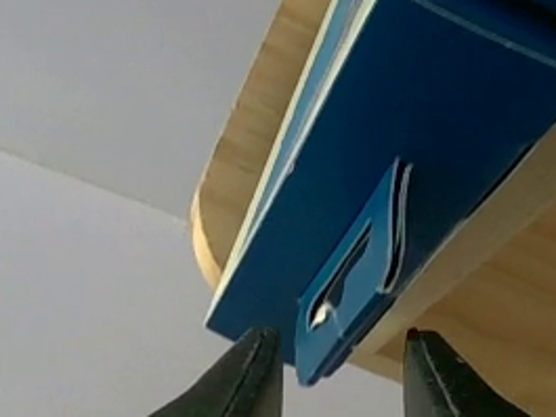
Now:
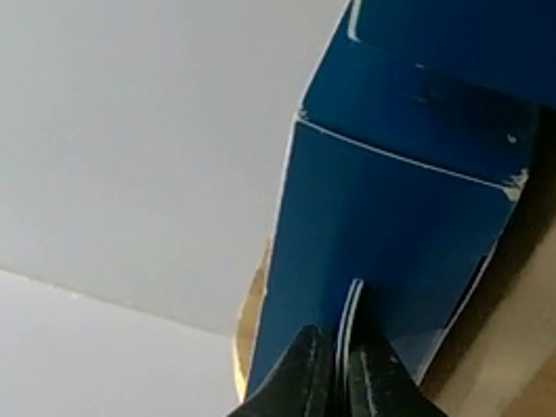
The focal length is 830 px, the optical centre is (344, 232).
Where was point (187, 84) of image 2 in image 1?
out of view
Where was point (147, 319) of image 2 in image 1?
[53, 176]
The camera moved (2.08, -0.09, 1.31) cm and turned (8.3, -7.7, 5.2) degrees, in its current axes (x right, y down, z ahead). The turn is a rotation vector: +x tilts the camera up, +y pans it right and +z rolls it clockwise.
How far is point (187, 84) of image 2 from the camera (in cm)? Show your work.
Match in image 1: out of view, so can't triangulate
Estimated depth ≈ 54.1 cm
